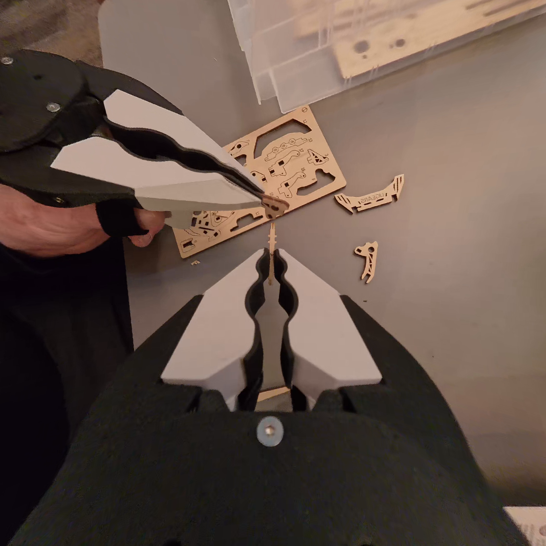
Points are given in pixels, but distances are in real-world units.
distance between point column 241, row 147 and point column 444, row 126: 17.8 cm
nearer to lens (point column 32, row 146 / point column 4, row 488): point column 32, row 146
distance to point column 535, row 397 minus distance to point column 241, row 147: -6.5 cm
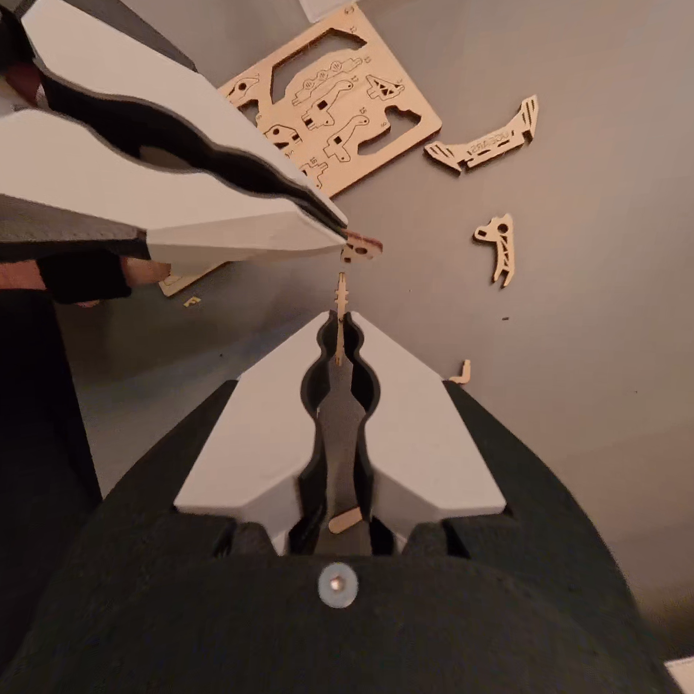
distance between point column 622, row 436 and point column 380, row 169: 16.9 cm
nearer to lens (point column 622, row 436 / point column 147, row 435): point column 622, row 436
